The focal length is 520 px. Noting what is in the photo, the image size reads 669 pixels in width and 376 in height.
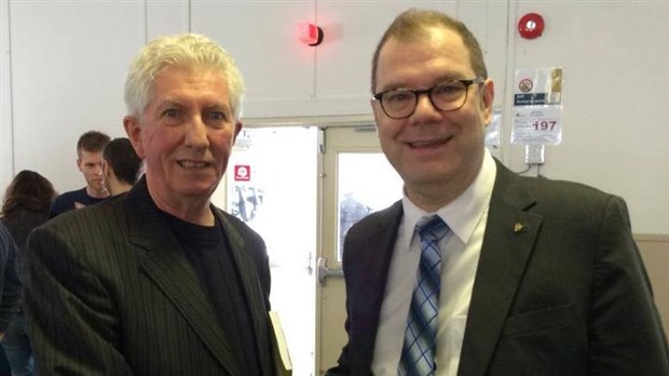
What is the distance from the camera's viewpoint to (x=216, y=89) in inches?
48.8

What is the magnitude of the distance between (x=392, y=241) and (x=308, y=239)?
3305 mm

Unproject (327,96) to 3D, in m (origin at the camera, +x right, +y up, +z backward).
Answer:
(-0.05, 0.71, -4.05)

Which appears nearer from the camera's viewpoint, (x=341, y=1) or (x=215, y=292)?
(x=215, y=292)

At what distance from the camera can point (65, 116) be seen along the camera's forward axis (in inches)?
200

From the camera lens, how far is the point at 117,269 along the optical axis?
1116mm

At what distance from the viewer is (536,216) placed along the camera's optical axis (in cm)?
110

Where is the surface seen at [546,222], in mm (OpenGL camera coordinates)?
(441, -71, -1086)

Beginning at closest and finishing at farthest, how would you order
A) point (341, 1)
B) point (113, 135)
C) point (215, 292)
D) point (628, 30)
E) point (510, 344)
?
point (510, 344), point (215, 292), point (628, 30), point (341, 1), point (113, 135)

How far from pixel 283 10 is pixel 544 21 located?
195 cm

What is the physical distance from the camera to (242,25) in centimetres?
428

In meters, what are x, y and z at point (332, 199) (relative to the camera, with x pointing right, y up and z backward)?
(-0.01, -0.09, -4.17)

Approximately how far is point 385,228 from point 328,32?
9.73ft

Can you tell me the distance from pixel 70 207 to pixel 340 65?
235 cm

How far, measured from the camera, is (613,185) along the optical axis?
3.30 meters

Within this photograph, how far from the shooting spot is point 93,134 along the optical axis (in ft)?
13.3

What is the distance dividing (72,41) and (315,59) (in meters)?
2.56

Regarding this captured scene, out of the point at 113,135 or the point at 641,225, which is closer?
the point at 641,225

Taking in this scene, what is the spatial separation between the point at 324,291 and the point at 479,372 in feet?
10.5

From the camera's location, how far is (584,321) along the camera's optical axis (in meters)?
1.00

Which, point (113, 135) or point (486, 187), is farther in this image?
point (113, 135)

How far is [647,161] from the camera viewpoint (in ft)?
10.5

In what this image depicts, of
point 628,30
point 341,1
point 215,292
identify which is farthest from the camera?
point 341,1
